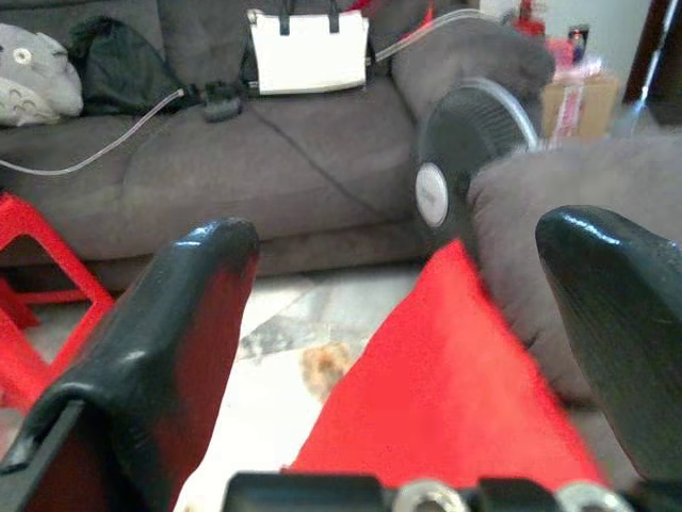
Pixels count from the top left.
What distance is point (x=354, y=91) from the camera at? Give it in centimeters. In this image, the depth of point (x=354, y=91) is roughly 109.9 cm.
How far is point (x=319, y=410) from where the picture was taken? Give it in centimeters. The range from the camera to point (x=319, y=410) is 88.2 cm.
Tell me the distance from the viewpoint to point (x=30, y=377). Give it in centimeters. From the viewpoint of this photo, point (x=30, y=377) is 84.5 cm away.
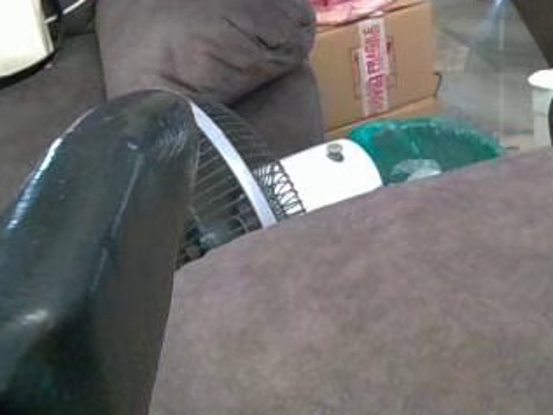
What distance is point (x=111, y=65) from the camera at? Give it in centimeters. In this image, the depth of point (x=111, y=65) is roughly 92.1 cm.
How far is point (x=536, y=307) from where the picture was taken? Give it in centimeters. The range from the camera to point (x=536, y=307) is 40.7 cm.
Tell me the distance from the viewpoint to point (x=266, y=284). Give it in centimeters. From the viewpoint of this photo, point (x=266, y=284) is 44.4 cm away.
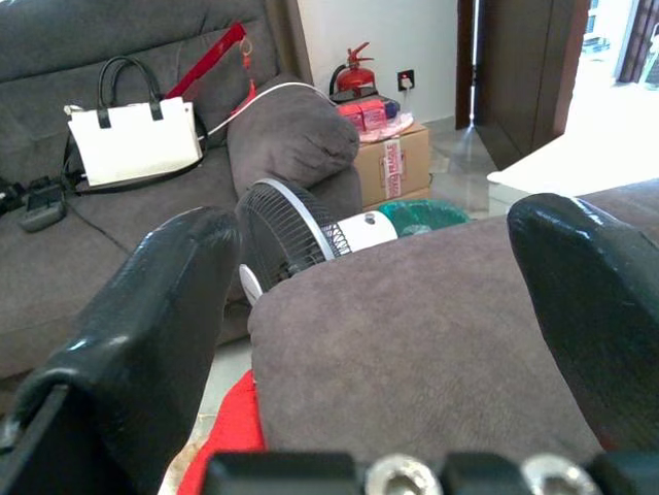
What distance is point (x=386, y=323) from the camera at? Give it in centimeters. In this image, the depth of point (x=386, y=323) is roughly 39.1 cm.
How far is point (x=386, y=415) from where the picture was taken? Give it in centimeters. The range from the camera to point (x=386, y=415) is 35.1 cm.
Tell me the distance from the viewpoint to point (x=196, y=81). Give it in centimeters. From the viewpoint of this photo, point (x=196, y=81) is 111.7 cm away.
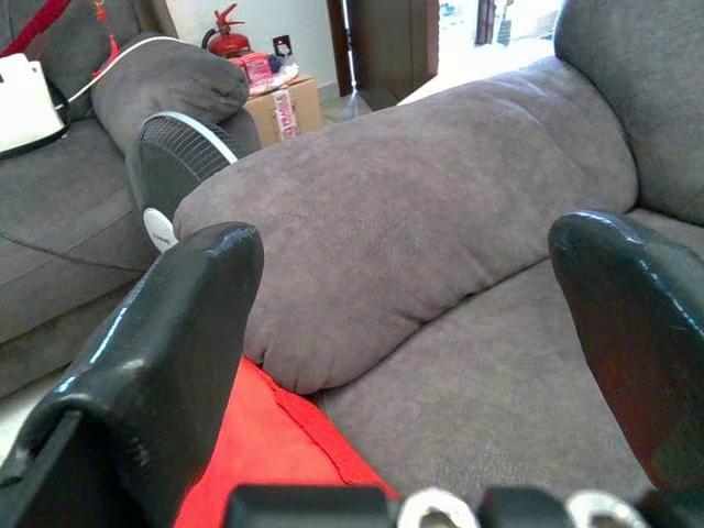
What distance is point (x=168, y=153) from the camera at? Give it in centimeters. In this image, the depth of point (x=168, y=153) is roughly 67.5 cm.
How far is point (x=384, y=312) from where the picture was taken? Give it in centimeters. The range from the camera to point (x=384, y=312) is 42.3 cm.
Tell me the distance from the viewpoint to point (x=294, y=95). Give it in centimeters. From the viewpoint of this photo, point (x=294, y=95) is 118.0 cm away.
